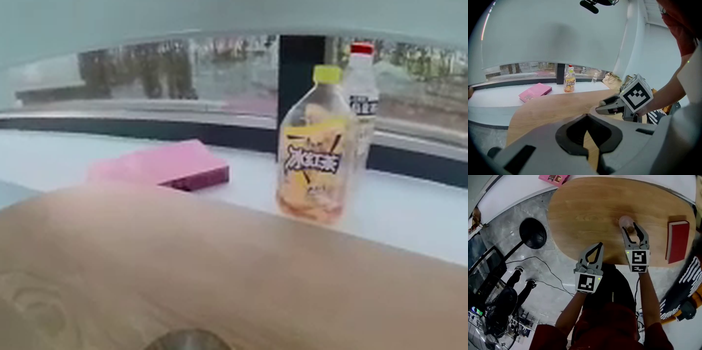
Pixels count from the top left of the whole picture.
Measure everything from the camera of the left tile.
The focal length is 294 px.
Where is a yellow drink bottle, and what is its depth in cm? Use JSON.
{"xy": [316, 161], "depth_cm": 35.1}
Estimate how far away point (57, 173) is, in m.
0.658
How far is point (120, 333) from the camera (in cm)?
21.1
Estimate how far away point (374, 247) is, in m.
0.262
